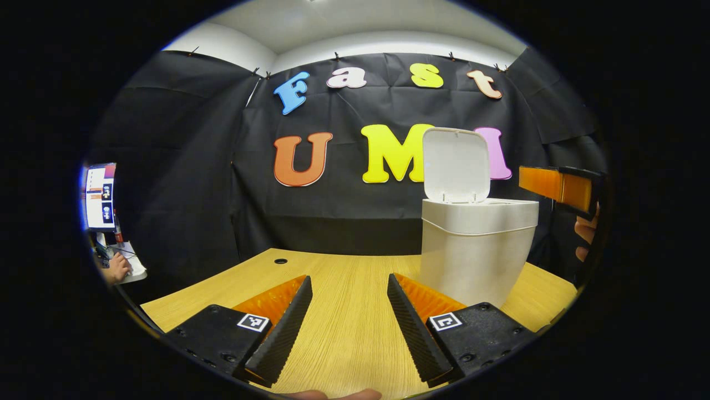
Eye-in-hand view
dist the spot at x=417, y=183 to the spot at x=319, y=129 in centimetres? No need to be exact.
51
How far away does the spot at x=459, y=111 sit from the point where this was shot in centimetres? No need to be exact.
63
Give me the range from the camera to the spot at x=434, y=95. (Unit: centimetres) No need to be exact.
65
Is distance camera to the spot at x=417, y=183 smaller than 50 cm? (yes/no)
no
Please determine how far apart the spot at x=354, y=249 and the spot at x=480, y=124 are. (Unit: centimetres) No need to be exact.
88
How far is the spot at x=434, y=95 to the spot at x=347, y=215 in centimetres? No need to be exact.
79
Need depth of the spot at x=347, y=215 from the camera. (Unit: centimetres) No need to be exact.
71
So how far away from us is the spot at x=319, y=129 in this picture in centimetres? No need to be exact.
74
